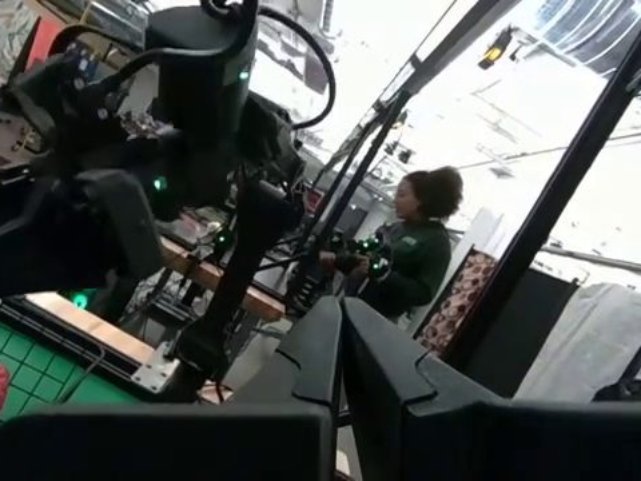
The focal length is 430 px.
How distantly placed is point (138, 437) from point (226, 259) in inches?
72.37

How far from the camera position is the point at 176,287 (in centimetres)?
293.4

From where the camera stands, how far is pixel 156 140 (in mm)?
279

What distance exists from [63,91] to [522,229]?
0.662 metres

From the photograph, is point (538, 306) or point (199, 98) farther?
point (538, 306)

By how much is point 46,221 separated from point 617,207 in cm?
460.5

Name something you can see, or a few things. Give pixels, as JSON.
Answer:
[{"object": "person", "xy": [410, 254]}]

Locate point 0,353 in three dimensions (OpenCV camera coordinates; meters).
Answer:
(-0.464, 0.163, 0.602)

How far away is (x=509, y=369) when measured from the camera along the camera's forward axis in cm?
312.5

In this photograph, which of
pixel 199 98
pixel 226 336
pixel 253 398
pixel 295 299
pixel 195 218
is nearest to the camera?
pixel 253 398

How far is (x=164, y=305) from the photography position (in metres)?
2.660

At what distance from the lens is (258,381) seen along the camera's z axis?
0.064 metres

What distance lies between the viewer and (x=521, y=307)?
331.5 centimetres

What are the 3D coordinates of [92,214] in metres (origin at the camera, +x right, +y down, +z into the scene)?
(-0.109, -0.012, 0.201)

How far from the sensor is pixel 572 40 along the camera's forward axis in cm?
234.2

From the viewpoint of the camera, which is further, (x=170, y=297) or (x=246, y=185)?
(x=170, y=297)

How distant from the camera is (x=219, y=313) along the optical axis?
66.4cm

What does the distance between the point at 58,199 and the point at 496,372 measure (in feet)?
11.234
